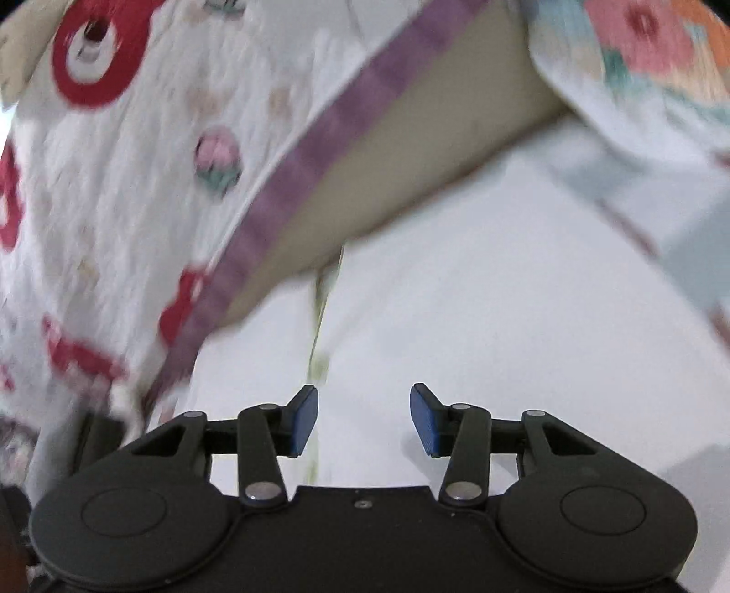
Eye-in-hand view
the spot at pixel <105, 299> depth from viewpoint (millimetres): 423
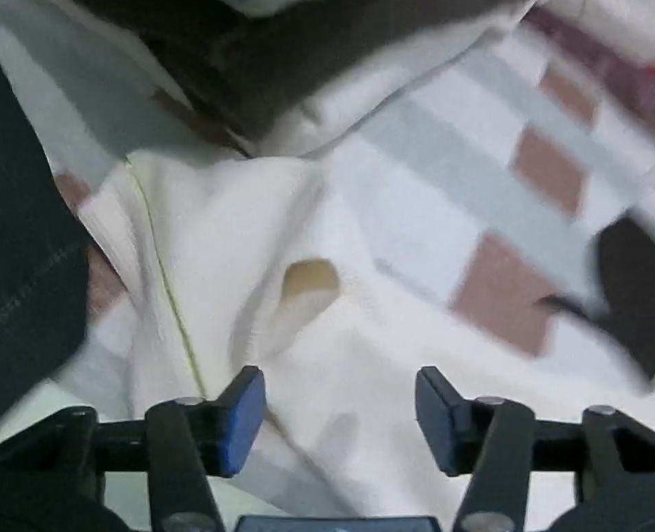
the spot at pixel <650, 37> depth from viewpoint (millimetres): 406
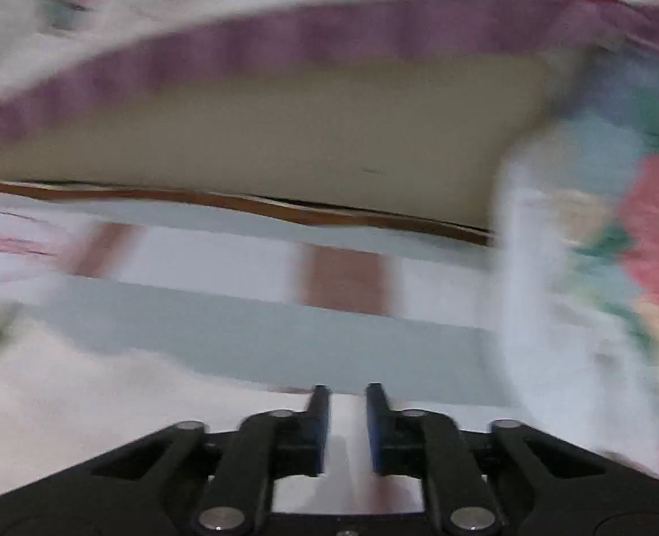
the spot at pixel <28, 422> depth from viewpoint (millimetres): 173
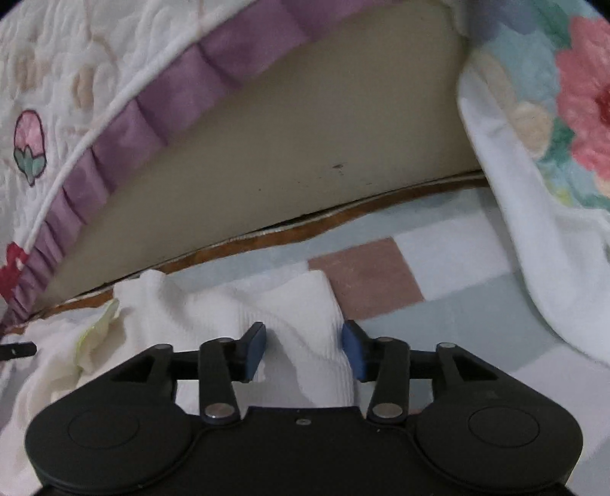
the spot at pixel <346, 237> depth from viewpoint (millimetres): 214
